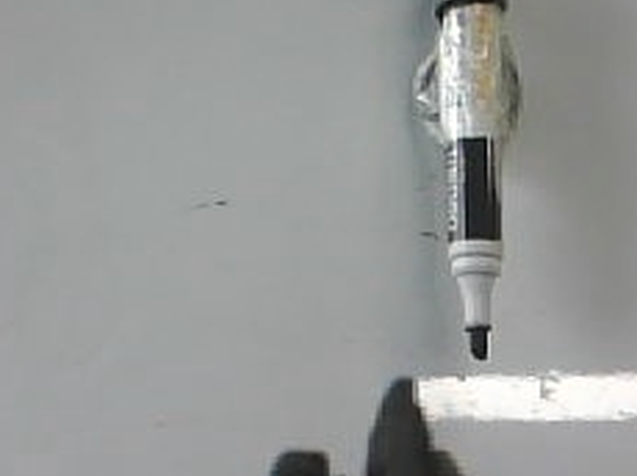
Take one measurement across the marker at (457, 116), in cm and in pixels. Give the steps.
True size ≈ 2.5 cm
Endpoints: (425, 116), (516, 116)
Apparent size = 516 − 425 = 91 px
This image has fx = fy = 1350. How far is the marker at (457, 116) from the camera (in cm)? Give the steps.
Distance = focal length × true size / apparent size = 1350 × 2.5 / 91 = 37.1 cm
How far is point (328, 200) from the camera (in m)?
0.38
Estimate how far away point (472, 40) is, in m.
0.36
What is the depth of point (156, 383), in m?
0.37
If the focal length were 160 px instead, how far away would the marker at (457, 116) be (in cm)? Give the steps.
Distance = focal length × true size / apparent size = 160 × 2.5 / 91 = 4.4 cm
